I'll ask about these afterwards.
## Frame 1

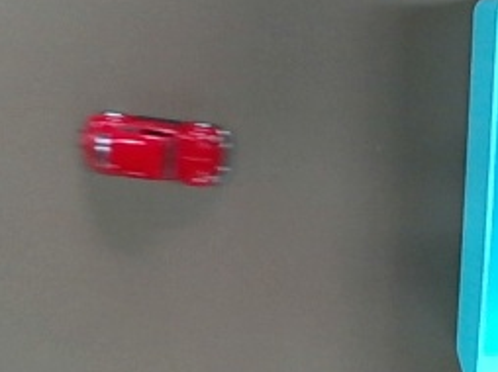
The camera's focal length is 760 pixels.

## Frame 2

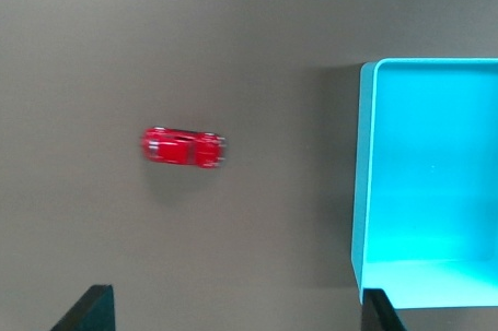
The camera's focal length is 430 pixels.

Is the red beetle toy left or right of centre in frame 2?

Left

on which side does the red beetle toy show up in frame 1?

Left

